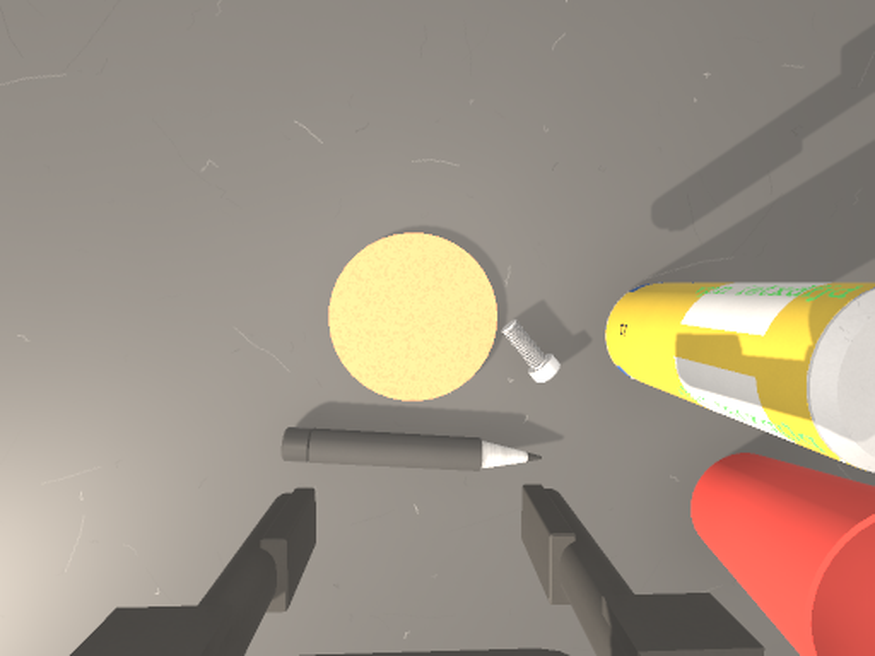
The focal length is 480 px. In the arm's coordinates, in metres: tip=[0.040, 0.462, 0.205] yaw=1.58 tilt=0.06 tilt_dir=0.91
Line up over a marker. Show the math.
Marker: at (397, 450)
Going straight down, the gripper lands at: (409, 418)
Offset right in the picture: about -0.007 m
Offset up in the picture: about -0.011 m
Picture right, in the arm's axes = (cos(yaw), sin(yaw)) = (cos(1.58), sin(1.58)) = (-0.009, 1.000)
Picture up, in the arm's axes = (-sin(yaw), cos(yaw)) = (-1.000, -0.009)
Move = offset right * picture right + offset up * picture up = -0.007 * (-0.009, 1.000) + (-0.011) * (-1.000, -0.009) = (0.011, -0.007) m
Target = tip + move = (0.040, 0.462) + (0.011, -0.007) = (0.051, 0.455) m
Length of the move = sqrt(0.011^2 + (-0.007)^2) = 0.013 m
Lined up already (within 0.02 m)? 0.013 < 0.02, so yes
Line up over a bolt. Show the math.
Bolt: at (532, 354)
Going straight down, the gripper lands at: (409, 418)
Offset right in the picture: about 0.061 m
Offset up in the picture: about 0.035 m
Picture right, in the arm's axes = (cos(yaw), sin(yaw)) = (cos(1.58), sin(1.58)) = (-0.009, 1.000)
Picture up, in the arm's axes = (-sin(yaw), cos(yaw)) = (-1.000, -0.009)
Move = offset right * picture right + offset up * picture up = 0.061 * (-0.009, 1.000) + 0.035 * (-1.000, -0.009) = (-0.036, 0.061) m
Target = tip + move = (0.040, 0.462) + (-0.036, 0.061) = (0.004, 0.523) m
Length of the move = sqrt((-0.036)^2 + 0.061^2) = 0.071 m
Lined up already (within 0.02 m)? 0.071 >= 0.02, so no
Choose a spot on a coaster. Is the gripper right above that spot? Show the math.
Coaster: at (412, 316)
Going straight down, the gripper lands at: (409, 418)
Offset right in the picture: about 0.001 m
Offset up in the picture: about 0.054 m
Picture right, in the arm's axes = (cos(yaw), sin(yaw)) = (cos(1.58), sin(1.58)) = (-0.009, 1.000)
Picture up, in the arm's axes = (-sin(yaw), cos(yaw)) = (-1.000, -0.009)
Move = offset right * picture right + offset up * picture up = 0.001 * (-0.009, 1.000) + 0.054 * (-1.000, -0.009) = (-0.054, 0.001) m
Target = tip + move = (0.040, 0.462) + (-0.054, 0.001) = (-0.014, 0.463) m
Length of the move = sqrt((-0.054)^2 + 0.001^2) = 0.054 m
Lined up (within 0.02 m)? 0.054 >= 0.02, so no
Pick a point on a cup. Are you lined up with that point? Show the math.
Cup: at (793, 547)
Going straight down, the gripper lands at: (409, 418)
Offset right in the picture: about 0.153 m
Offset up in the picture: about -0.035 m
Picture right, in the arm's axes = (cos(yaw), sin(yaw)) = (cos(1.58), sin(1.58)) = (-0.009, 1.000)
Picture up, in the arm's axes = (-sin(yaw), cos(yaw)) = (-1.000, -0.009)
Move = offset right * picture right + offset up * picture up = 0.153 * (-0.009, 1.000) + (-0.035) * (-1.000, -0.009) = (0.034, 0.153) m
Target = tip + move = (0.040, 0.462) + (0.034, 0.153) = (0.074, 0.615) m
Length of the move = sqrt(0.034^2 + 0.153^2) = 0.157 m
Lined up (within 0.02 m)? 0.157 >= 0.02, so no
